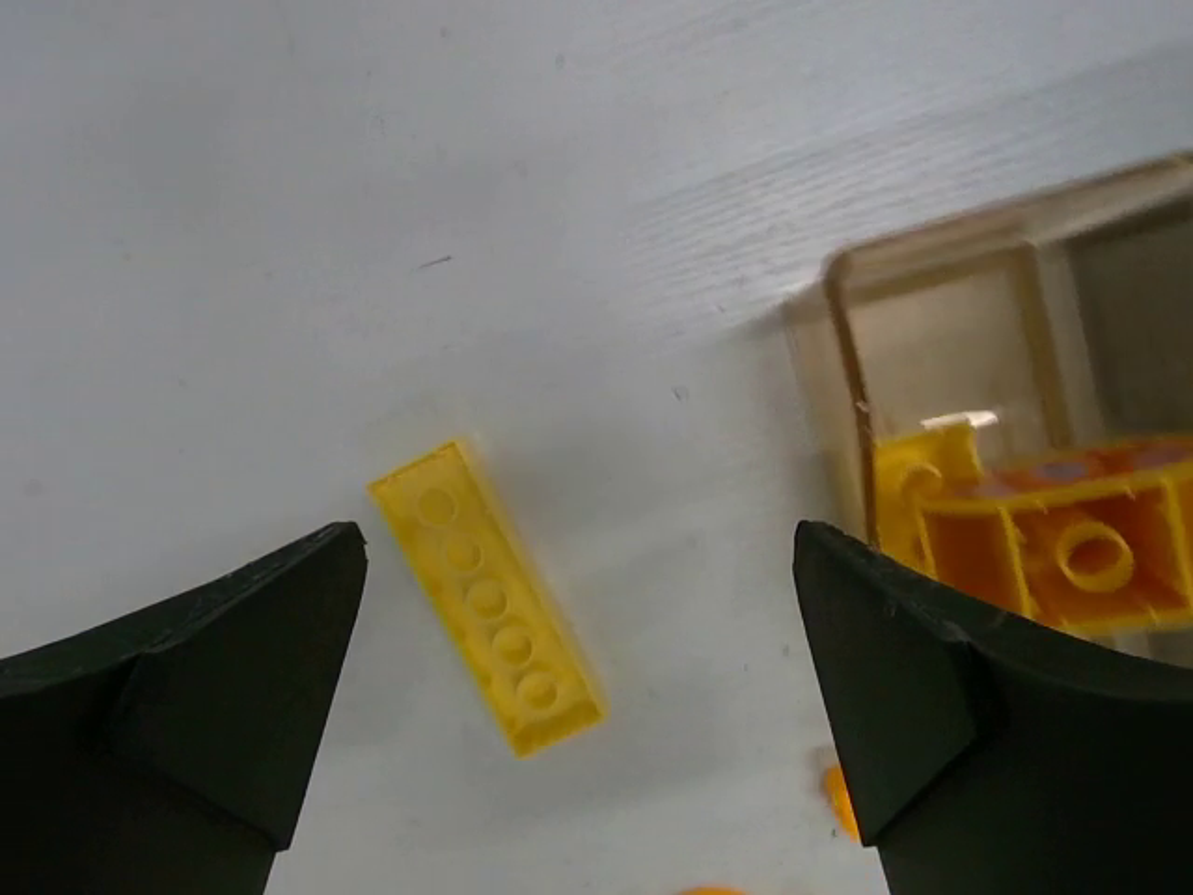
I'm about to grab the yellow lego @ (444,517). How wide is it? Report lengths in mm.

Approx. 31 mm.

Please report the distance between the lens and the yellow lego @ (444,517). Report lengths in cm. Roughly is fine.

Approx. 22 cm.

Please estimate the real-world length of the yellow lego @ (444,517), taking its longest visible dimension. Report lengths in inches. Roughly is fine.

Approx. 4 in.

